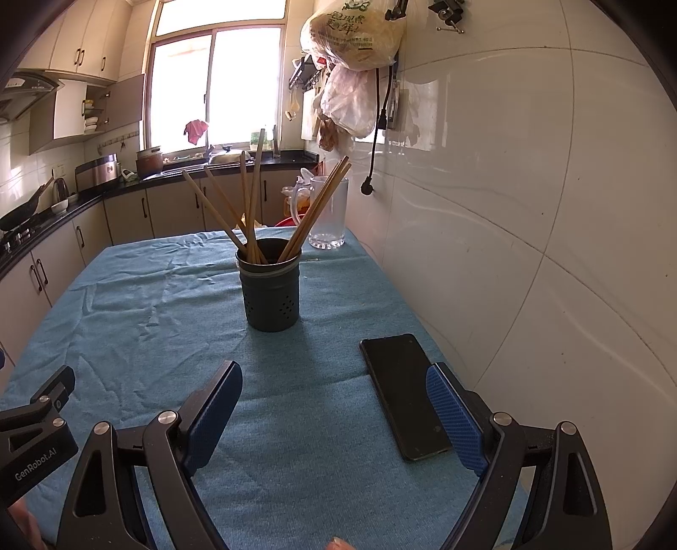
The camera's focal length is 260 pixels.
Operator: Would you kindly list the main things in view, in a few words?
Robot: Chopsticks, dark holder, phone, clear jug, blue tablecloth
Operator: Is the black phone seen at (403, 393) farther from the camera than the tiled wall seen at (507, 232), or is it the other way around? Reply in plain English.
Robot: The farther one is the tiled wall.
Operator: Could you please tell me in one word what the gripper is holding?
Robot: Nothing
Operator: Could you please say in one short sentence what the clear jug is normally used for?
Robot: It is normally used for holding and pouring drinks.
Operator: Find the distance between the black phone seen at (403, 393) and the tiled wall seen at (507, 232). In millimeters, please. Reply in plain English.
Robot: Around 272 mm.
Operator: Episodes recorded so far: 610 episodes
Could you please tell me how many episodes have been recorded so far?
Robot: So far, 610 episodes have been recorded.
Operator: How far does the camera sit from the point at (306, 337) in millimeters? Reply in plain English.
Robot: It's about 329 mm away.
